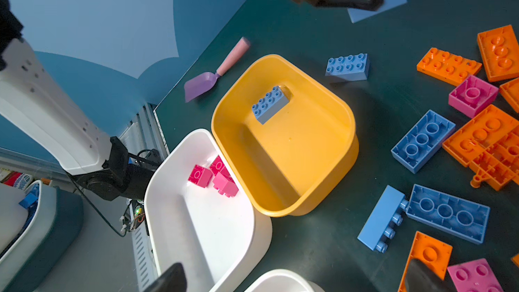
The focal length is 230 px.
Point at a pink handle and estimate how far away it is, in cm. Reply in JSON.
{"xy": [241, 46], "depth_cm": 53.5}
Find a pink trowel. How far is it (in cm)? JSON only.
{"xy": [202, 82], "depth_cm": 57.3}
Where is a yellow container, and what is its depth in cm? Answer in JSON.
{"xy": [290, 157], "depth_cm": 36.8}
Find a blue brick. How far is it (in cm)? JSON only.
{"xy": [417, 147], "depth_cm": 26.3}
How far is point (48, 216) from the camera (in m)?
0.542
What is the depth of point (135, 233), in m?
0.482
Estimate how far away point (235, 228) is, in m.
0.365
